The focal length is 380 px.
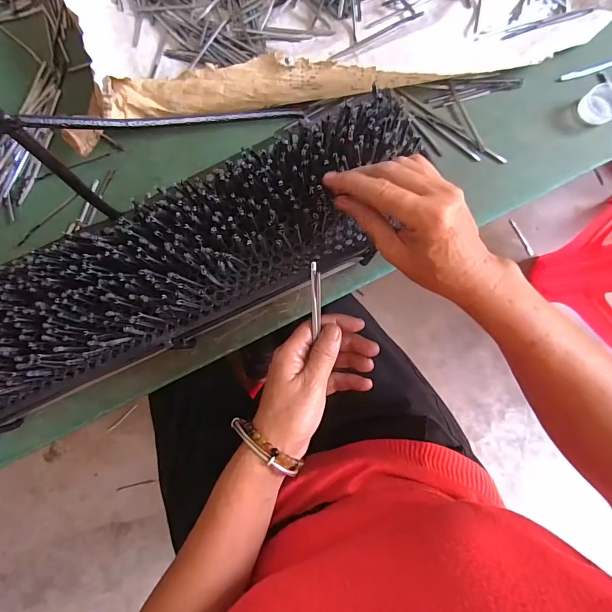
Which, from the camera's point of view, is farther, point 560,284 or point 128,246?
point 560,284

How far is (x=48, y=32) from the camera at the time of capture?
0.466 meters

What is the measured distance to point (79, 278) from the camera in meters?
0.313

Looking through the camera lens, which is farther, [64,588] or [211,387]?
[64,588]

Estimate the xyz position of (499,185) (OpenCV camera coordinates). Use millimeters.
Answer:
(222, -144, 465)

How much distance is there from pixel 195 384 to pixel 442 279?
1.174 feet

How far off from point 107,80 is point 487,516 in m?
0.549

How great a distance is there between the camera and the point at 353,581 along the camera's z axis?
0.837 ft

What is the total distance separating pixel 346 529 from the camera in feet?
1.000

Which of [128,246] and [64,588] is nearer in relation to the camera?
[128,246]

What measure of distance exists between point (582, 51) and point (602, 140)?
0.116m

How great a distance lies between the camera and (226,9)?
0.471 meters

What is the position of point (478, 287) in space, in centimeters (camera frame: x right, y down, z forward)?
(12.1, -1.5, 29.0)

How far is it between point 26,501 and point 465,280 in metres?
1.246

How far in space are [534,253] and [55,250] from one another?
3.657 feet

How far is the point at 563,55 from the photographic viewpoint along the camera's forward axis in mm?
478

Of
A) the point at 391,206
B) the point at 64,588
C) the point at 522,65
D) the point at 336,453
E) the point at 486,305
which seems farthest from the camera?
the point at 64,588

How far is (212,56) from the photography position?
458 millimetres

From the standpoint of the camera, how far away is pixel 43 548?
3.290 ft

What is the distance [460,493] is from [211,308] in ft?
0.968

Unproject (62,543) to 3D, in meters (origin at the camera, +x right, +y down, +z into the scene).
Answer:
(-0.660, 0.631, 1.007)

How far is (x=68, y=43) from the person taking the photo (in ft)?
1.541

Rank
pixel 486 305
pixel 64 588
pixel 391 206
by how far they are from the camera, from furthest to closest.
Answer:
1. pixel 64 588
2. pixel 486 305
3. pixel 391 206
